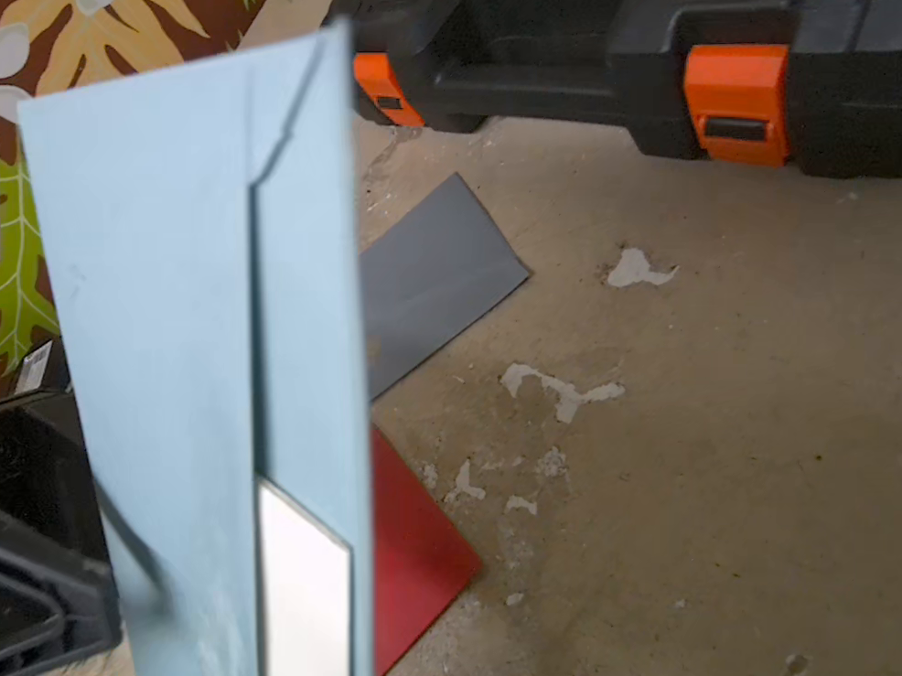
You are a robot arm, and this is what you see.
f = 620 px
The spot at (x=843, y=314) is 0mm above the table.
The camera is 260mm above the table.
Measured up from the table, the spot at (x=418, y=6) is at 79mm.
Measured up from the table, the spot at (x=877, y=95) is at 53mm.
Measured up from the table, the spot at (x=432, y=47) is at 67mm.
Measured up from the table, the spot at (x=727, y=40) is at 67mm.
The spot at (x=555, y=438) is 0mm above the table.
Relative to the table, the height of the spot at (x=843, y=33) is 72mm.
